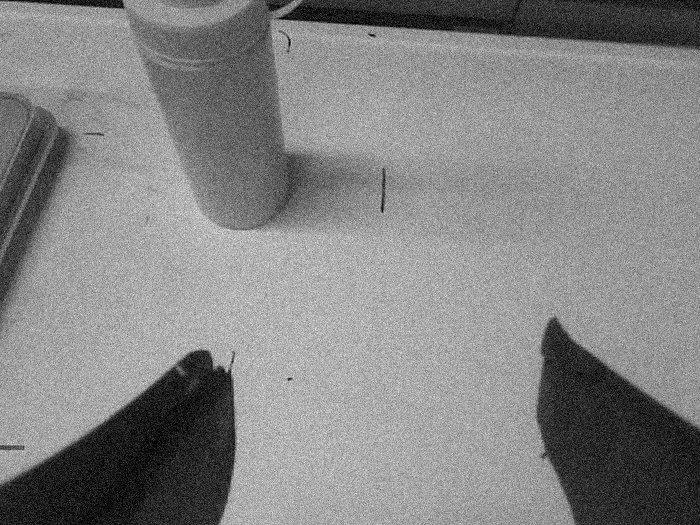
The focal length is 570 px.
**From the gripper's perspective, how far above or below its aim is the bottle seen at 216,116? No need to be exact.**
Target offset 1 in up.

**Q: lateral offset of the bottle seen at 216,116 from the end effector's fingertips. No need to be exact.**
3 in left, approximately.

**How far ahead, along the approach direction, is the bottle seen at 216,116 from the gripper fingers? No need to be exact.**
Estimated 7 in.

